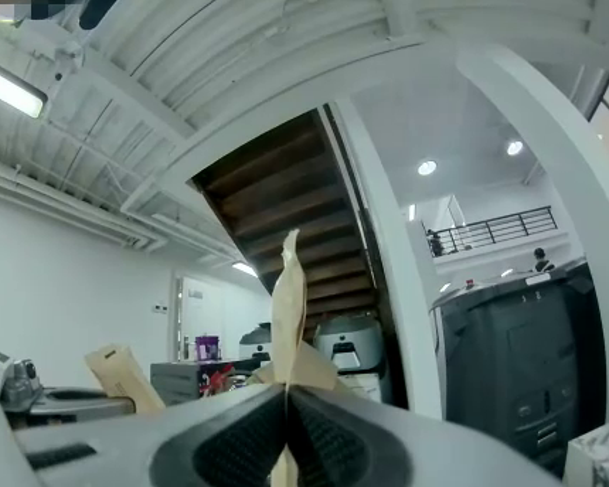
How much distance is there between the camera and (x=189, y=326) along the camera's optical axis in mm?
2606

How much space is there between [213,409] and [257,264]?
239.6cm

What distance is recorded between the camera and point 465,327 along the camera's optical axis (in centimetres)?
68.9

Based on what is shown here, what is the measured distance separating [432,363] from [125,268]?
3.021 metres

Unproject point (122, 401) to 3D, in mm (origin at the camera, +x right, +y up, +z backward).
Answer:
(-182, -149, -133)

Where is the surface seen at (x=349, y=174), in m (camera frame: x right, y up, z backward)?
(0.446, 0.696, -2.141)

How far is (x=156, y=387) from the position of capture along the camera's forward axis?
95.6 centimetres

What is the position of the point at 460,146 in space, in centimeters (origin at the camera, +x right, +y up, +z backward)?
(365.1, 239.8, -437.9)

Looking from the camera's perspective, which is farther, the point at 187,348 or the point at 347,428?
the point at 187,348

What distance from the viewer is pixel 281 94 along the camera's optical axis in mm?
1248

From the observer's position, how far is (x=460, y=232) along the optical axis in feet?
18.634

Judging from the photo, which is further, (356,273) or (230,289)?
(230,289)

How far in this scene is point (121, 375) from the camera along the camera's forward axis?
0.144 m

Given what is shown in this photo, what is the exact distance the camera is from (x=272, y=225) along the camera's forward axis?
210.0cm

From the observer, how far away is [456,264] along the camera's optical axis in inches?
211.95

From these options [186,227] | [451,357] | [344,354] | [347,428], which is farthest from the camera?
[186,227]

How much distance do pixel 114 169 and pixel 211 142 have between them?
111.7cm

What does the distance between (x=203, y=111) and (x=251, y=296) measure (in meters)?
3.264

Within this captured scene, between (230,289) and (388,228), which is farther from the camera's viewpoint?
(230,289)

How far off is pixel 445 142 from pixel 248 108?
15.999ft

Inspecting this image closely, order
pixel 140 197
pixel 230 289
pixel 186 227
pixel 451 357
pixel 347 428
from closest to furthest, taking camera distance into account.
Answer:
1. pixel 347 428
2. pixel 451 357
3. pixel 140 197
4. pixel 186 227
5. pixel 230 289

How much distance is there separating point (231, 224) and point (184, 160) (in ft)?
2.621

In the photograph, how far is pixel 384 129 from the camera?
4067 mm
